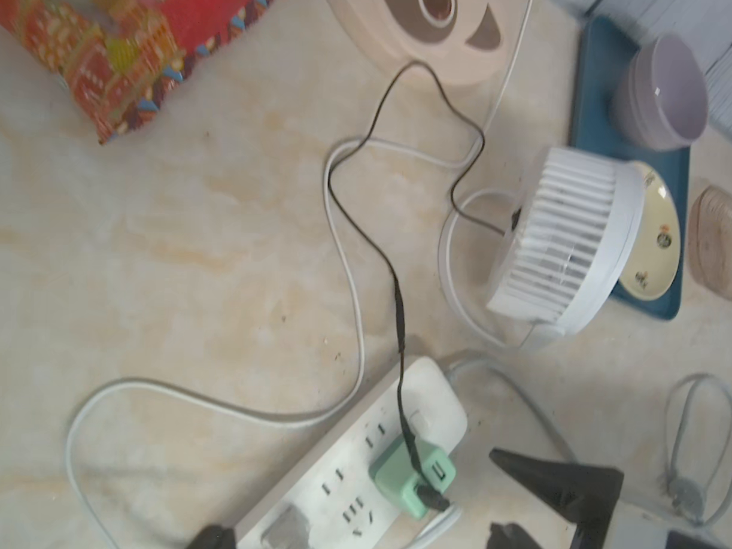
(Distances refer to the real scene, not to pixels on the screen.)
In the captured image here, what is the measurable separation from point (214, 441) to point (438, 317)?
0.204 metres

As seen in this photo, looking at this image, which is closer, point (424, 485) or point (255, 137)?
point (424, 485)

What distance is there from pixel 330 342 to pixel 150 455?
5.43 inches

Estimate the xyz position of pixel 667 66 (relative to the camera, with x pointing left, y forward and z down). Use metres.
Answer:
(-0.341, 0.489, -0.220)

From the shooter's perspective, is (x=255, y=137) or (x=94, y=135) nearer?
(x=94, y=135)

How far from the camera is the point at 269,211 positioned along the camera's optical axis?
0.294 m

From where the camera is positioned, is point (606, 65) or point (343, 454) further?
point (606, 65)

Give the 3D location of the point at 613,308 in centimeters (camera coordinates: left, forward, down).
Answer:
(-28.7, 48.4, 3.8)

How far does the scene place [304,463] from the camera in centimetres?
26.6

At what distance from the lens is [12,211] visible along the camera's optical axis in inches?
8.59

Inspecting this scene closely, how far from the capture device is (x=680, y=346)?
1.800ft

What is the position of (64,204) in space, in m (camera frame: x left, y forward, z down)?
(0.179, 0.231, -0.039)

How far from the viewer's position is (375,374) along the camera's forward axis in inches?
12.65

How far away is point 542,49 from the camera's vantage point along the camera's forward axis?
468 millimetres

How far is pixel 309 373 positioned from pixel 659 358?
1.538ft

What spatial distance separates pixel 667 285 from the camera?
0.511 metres

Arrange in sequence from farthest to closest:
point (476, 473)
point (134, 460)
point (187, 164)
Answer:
point (476, 473) → point (187, 164) → point (134, 460)

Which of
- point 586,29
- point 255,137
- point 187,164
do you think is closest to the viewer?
point 187,164

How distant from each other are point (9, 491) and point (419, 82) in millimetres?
387

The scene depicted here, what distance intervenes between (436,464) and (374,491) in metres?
0.053

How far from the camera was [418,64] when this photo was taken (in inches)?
13.45

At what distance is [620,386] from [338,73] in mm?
441

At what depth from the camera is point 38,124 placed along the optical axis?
0.229 metres
